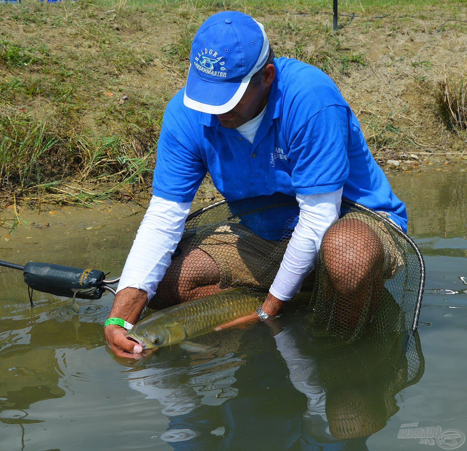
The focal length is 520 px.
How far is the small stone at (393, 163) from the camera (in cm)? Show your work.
Endpoints: (386, 162), (400, 164)
Physical size ≈ 16.3 cm
Apparent size = √((400 − 386)² + (164 − 162)²) = 14 px
Depth = focal length × physical size ÷ apparent size = 520 × 16.3 ÷ 14 = 605.4 cm
